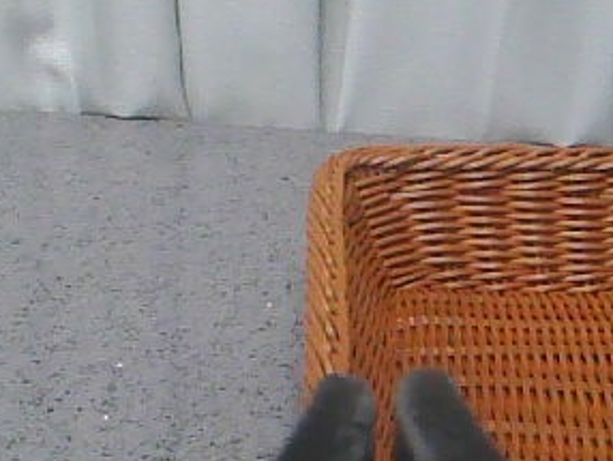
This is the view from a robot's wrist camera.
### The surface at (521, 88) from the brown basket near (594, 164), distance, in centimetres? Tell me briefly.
Going straight from the surface at (521, 88) to the brown basket near (594, 164) covers 17.0 cm.

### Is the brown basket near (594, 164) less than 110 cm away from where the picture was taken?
Yes.

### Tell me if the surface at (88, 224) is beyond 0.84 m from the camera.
No.

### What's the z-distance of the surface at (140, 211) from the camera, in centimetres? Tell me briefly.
From the viewpoint of this photo, the surface at (140, 211) is 54.8 cm away.

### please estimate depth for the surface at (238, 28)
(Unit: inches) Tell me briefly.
The range from the camera to the surface at (238, 28) is 24.0 in.

